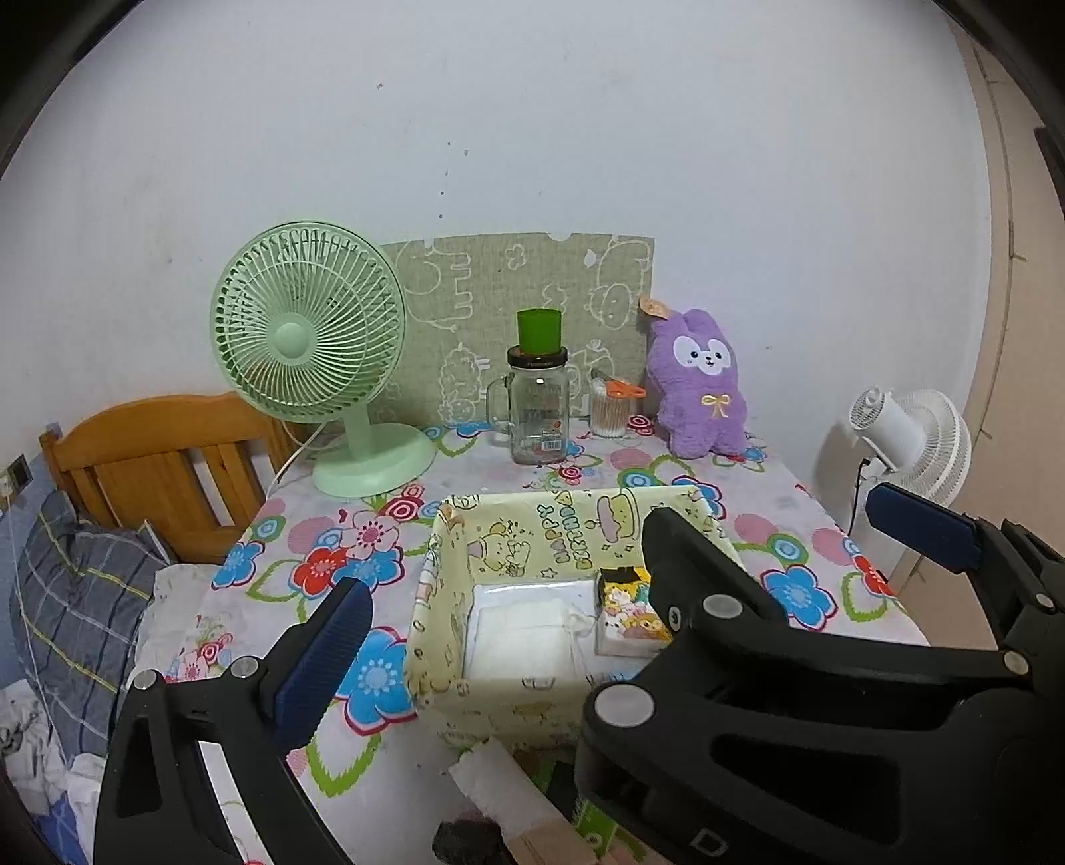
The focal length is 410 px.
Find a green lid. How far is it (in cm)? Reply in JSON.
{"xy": [538, 325], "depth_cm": 44.4}
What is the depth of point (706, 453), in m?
0.523
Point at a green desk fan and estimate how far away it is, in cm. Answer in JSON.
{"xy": [308, 317], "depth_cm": 31.3}
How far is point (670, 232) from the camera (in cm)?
51.2
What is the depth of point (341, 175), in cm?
41.9
